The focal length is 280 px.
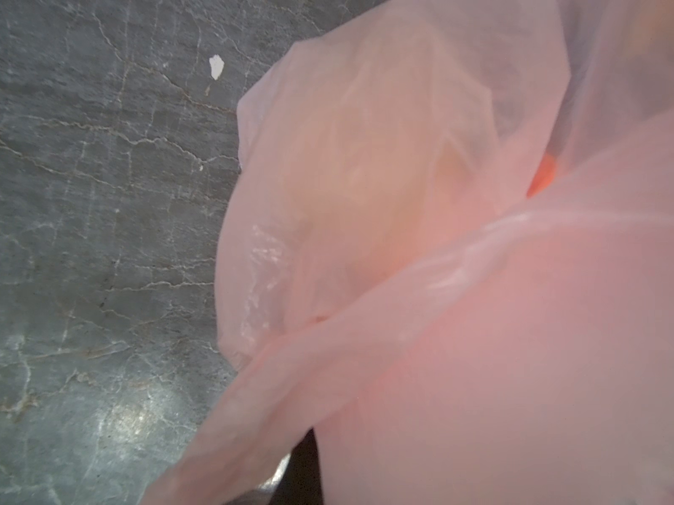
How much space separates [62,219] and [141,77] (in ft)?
0.21

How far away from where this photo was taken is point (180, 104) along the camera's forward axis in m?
0.12

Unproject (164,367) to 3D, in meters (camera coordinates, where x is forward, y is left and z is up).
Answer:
(0.120, 0.073, -0.045)

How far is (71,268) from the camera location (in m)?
0.11

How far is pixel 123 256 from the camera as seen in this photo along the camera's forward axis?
116 mm

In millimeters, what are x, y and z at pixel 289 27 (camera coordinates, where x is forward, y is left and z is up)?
(135, 24, 104)

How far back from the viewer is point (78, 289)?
11.1cm

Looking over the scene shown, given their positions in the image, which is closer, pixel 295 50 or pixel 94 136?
pixel 94 136

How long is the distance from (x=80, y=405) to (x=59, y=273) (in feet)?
0.16

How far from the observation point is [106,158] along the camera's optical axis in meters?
0.11

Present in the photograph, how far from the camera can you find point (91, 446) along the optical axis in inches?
4.45

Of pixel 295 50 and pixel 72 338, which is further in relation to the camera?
pixel 295 50

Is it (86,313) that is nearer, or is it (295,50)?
(86,313)

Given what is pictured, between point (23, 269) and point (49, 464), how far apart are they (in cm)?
7.0

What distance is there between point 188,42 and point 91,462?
168mm

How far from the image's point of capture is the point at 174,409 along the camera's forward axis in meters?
0.12

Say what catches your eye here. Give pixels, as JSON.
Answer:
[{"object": "bag", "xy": [496, 349]}]

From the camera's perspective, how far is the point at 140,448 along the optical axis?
4.64 inches
